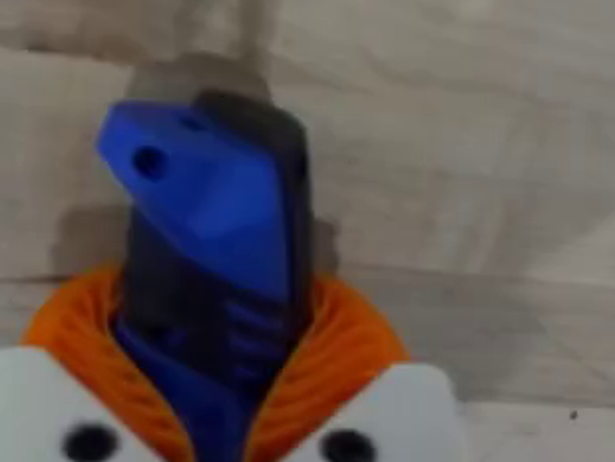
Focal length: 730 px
Depth to the blue screwdriver @ (198, 188), please. (in mm) Tell me briefly. Measured from the camera, the blue screwdriver @ (198, 188) is 159 mm away.
Depth to the surface at (405, 419), please. (in mm) Tell me briefly. Measured from the camera, the surface at (405, 419) is 135 mm away.
Depth to the surface at (241, 26), please. (in mm) Tell me briefly. Measured from the camera, the surface at (241, 26) is 165 mm away.
